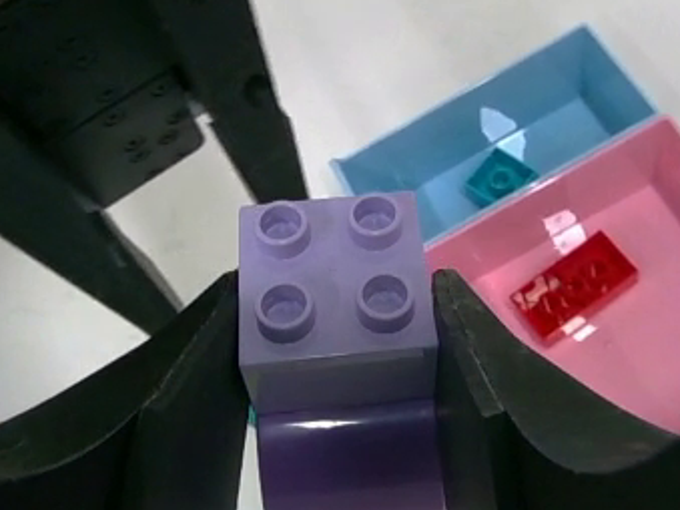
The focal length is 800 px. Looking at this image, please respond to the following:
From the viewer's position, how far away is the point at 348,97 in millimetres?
555

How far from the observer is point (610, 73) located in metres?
0.43

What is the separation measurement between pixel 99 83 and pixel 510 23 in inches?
15.91

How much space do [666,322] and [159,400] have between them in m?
0.40

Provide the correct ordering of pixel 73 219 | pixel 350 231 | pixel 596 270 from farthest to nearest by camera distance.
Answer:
pixel 596 270
pixel 73 219
pixel 350 231

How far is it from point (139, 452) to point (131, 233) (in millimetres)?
510

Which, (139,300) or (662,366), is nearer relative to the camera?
(139,300)

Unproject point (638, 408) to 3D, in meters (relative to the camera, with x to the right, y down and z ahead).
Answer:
(0.158, 0.081, 0.419)

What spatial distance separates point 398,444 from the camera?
136mm

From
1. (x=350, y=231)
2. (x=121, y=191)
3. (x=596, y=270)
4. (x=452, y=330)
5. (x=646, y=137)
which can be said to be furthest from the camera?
(x=596, y=270)

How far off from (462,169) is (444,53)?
0.317 ft

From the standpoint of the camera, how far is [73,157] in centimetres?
21.4

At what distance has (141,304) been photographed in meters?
0.21

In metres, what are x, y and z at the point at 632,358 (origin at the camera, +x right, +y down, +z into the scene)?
(0.159, 0.056, 0.429)

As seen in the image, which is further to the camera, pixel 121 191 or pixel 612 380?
pixel 612 380

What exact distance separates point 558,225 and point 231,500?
370mm

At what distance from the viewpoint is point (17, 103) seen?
185mm

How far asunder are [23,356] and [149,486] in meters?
0.52

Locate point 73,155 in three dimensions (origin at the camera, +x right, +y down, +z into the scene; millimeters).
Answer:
(-71, -27, 213)

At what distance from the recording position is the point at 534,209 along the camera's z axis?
0.43 m

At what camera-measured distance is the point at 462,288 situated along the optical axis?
13.1cm

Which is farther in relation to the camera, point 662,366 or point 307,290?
point 662,366

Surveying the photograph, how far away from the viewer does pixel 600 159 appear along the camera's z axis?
0.41 meters
